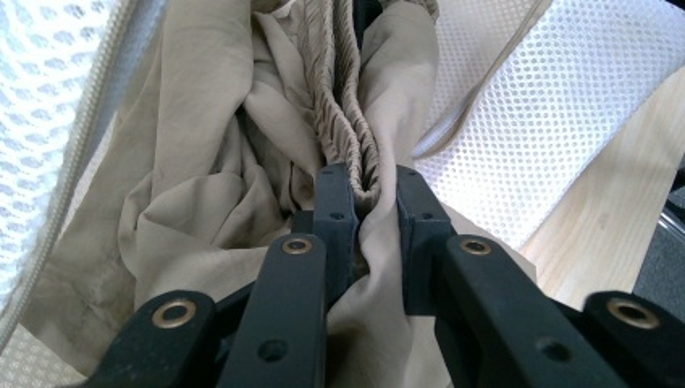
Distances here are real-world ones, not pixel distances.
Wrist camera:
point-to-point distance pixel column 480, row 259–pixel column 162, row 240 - 9 centimetres
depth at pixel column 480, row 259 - 7 centimetres
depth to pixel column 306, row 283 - 6 centimetres
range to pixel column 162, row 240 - 10 centimetres
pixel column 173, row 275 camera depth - 10 centimetres
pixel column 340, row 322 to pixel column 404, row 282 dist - 2 centimetres
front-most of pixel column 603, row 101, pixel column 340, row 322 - Pixel column 340, row 322
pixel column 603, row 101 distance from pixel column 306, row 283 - 19 centimetres
